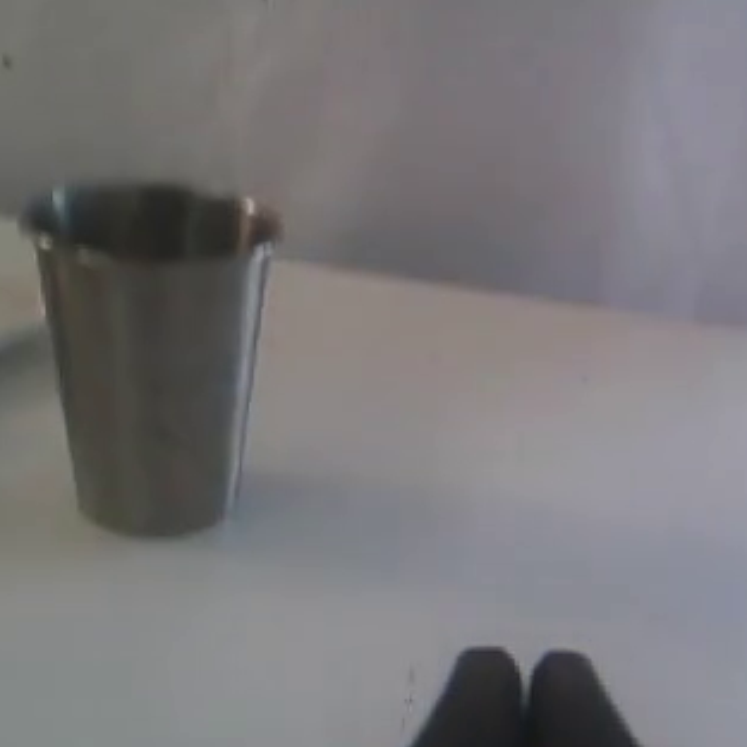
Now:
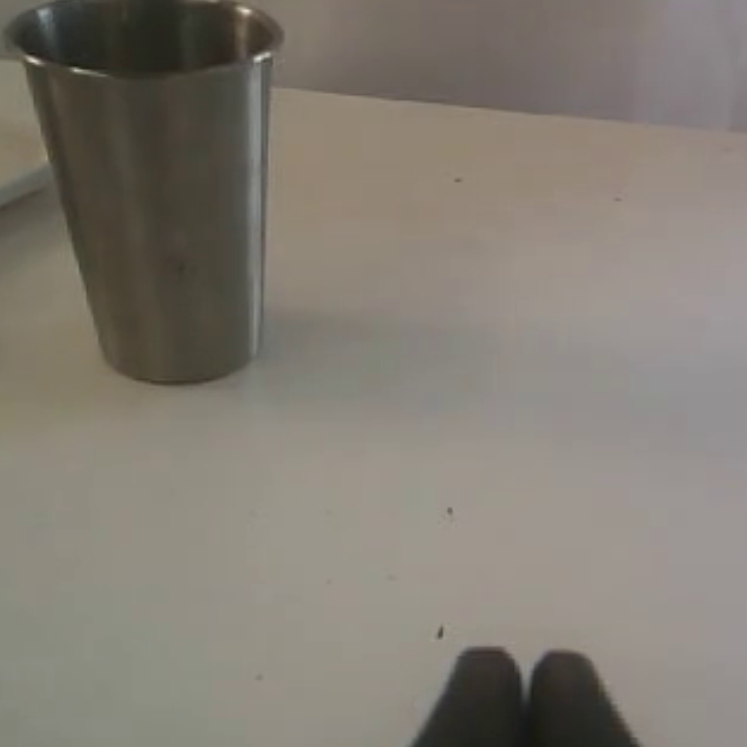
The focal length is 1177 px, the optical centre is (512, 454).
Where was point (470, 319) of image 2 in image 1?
[439, 491]
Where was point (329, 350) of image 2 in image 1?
[300, 516]
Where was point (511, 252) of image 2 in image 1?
[482, 427]
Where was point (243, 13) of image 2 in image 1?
[248, 209]
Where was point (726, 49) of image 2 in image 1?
[693, 245]
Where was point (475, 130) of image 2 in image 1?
[454, 305]
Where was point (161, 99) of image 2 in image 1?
[162, 283]
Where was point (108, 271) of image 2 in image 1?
[95, 435]
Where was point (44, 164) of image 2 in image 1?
[38, 318]
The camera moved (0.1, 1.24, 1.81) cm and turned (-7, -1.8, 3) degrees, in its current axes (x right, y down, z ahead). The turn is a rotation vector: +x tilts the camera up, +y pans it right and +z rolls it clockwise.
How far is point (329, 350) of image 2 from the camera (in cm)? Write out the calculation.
Match in image 1: (300, 516)
Lens distortion: small
Corrected for the turn = (300, 516) rotated by (7, 1.8, -3) degrees = (338, 382)
Shift in y = 382 - 350 = 32 px
Pixels from centre = 382 - 454 = -72 px
Depth = (focal length * move down - pixels from centre * move ahead) / shift = (1177 * 1.24 - (-72) * 1.81) / 32 = (1459.48 - (-130.32)) / 32 = 1589.8 / 32 = 49.7 cm
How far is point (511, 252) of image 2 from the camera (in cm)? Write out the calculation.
Match in image 1: (482, 427)
Lens distortion: small
Corrected for the turn = (482, 427) rotated by (7, 1.8, -3) degrees = (514, 283)
Shift in y = 283 - 252 = 31 px
Pixels from centre = 283 - 454 = -171 px
Depth = (focal length * move down - pixels from centre * move ahead) / shift = (1177 * 1.24 - (-171) * 1.81) / 31 = (1459.48 - (-309.51)) / 31 = 1768.99 / 31 = 57.1 cm
